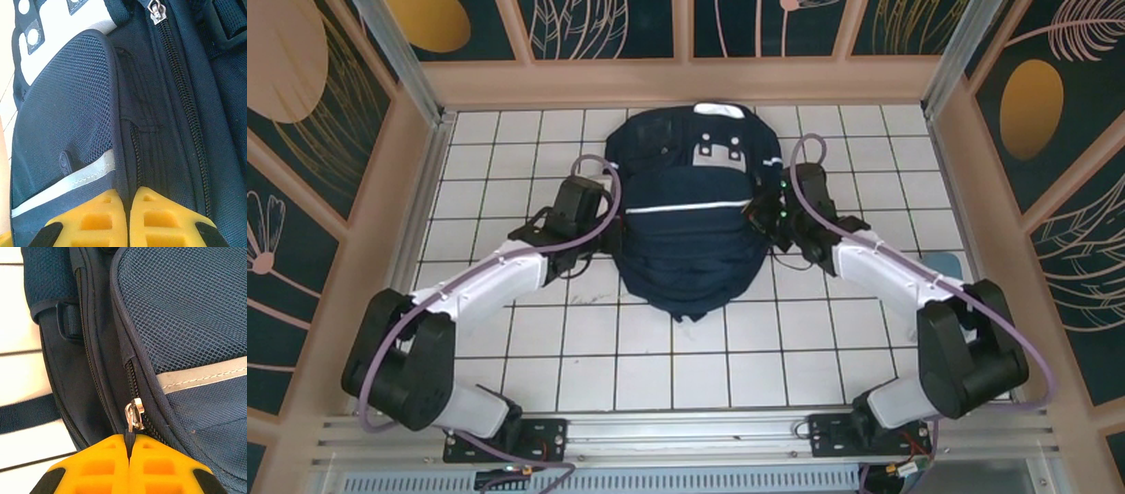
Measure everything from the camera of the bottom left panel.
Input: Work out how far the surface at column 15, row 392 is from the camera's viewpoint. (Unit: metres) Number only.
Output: 0.184
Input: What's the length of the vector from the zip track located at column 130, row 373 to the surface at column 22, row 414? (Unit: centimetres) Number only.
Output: 12.5
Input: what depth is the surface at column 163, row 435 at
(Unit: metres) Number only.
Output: 0.092
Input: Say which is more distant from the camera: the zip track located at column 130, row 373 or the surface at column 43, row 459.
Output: surface at column 43, row 459
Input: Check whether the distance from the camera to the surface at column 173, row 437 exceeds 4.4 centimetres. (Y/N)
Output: Y
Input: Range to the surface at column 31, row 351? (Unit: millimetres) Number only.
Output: 197
